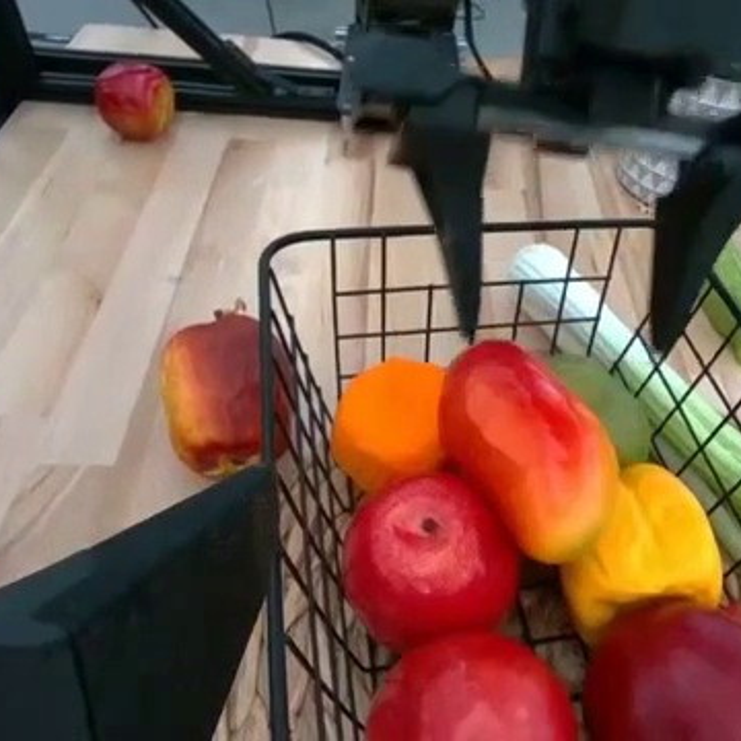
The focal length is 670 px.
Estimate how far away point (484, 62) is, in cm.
77.3
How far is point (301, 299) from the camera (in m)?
0.482
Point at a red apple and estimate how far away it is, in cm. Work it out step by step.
Location: (134, 91)
Edges: (134, 62), (134, 138)
Apparent span = 138 - 62 = 76 px
Physical span: about 6.4 cm
Depth = focal length * physical span / apparent span = 670 * 6.4 / 76 = 56.4 cm
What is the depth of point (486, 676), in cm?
23.8
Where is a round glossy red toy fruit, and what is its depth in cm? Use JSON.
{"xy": [688, 682], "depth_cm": 24.3}
